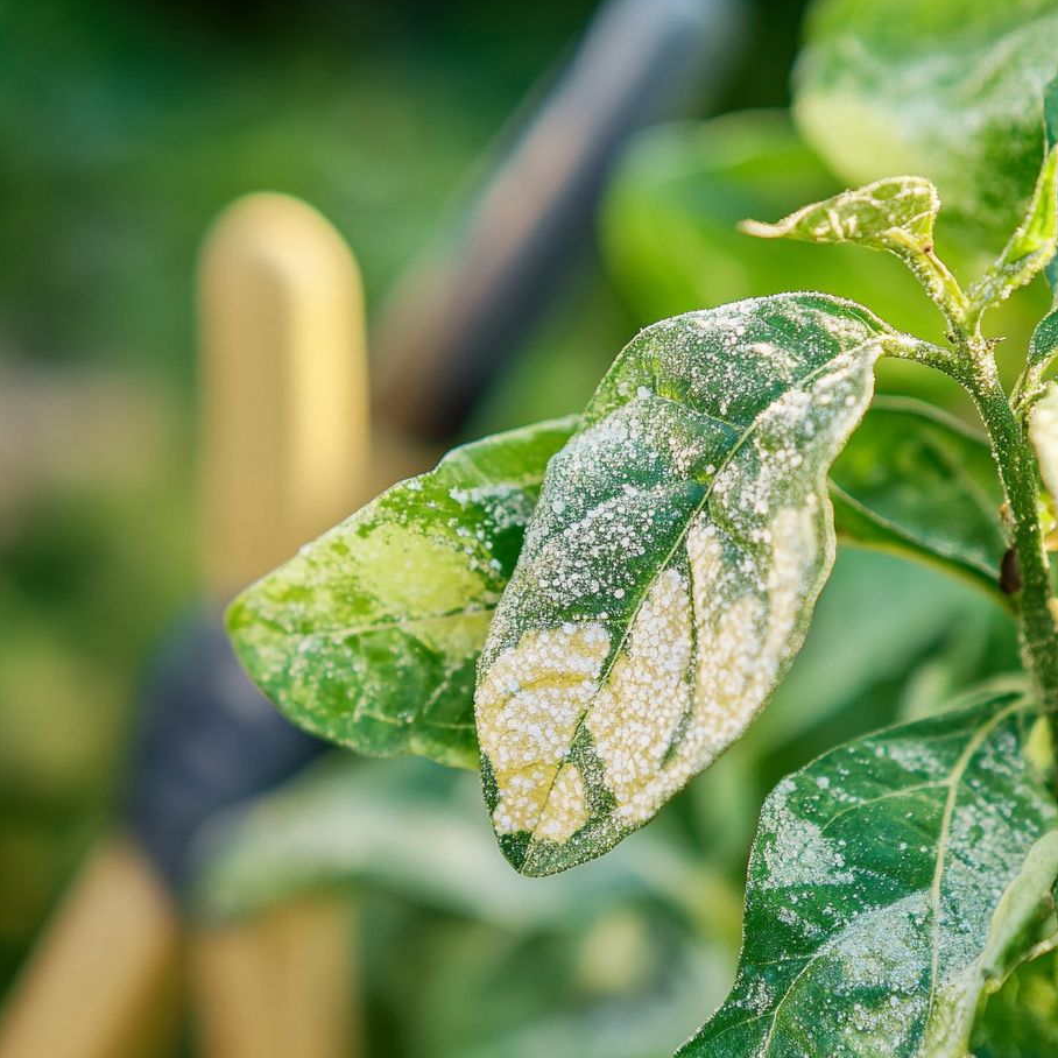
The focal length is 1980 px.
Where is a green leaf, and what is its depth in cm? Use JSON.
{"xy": [669, 569], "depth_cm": 19.0}
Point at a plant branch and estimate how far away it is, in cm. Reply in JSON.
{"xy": [1031, 565], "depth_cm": 20.2}
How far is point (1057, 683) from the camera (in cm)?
21.1
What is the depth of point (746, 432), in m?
0.19
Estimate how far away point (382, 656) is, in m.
0.22
